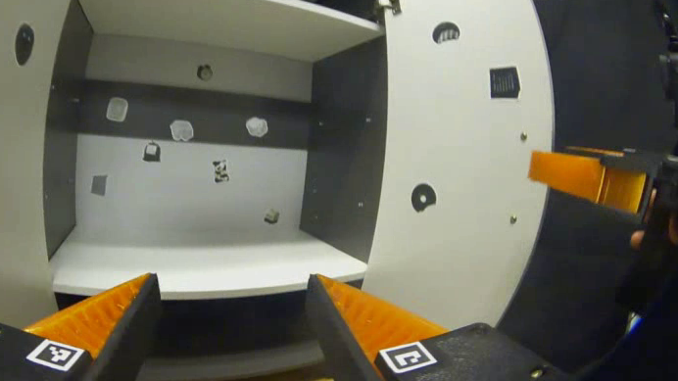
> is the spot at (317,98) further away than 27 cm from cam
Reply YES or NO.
YES.
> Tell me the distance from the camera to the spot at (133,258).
Roughly 38 cm.
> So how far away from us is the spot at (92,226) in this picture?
Roughly 45 cm.
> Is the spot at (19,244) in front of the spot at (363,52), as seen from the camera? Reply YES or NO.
YES.
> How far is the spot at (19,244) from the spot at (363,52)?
Roughly 58 cm.
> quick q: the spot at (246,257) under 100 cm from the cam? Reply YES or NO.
YES.
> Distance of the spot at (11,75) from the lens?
Roughly 11 cm.
